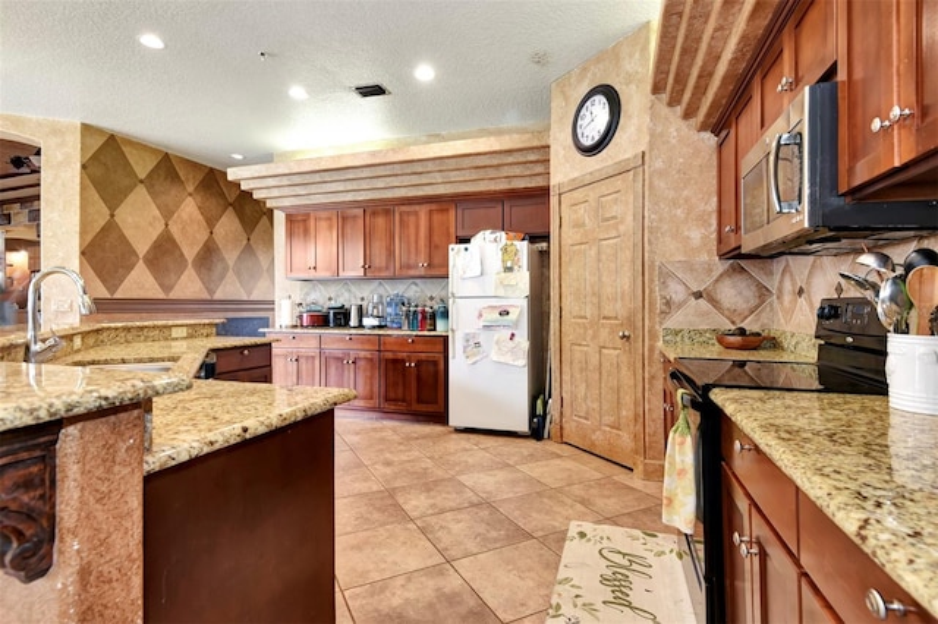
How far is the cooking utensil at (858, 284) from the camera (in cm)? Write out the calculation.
Endpoints: (839, 272), (877, 299)
Real size ≈ 12.0 cm
Size in the image = √((877 - 839)² + (299 - 272)²) = 47 px
Focal length ≈ 470 px
Depth = focal length · real size / size in the image = 470 · 12.0 / 47 = 120.0 cm
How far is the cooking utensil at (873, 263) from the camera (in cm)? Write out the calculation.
Endpoints: (858, 256), (895, 271)
Real size ≈ 9.9 cm
Size in the image = √((895 - 858)² + (271 - 256)²) = 40 px
Depth = focal length · real size / size in the image = 470 · 9.9 / 40 = 116.3 cm
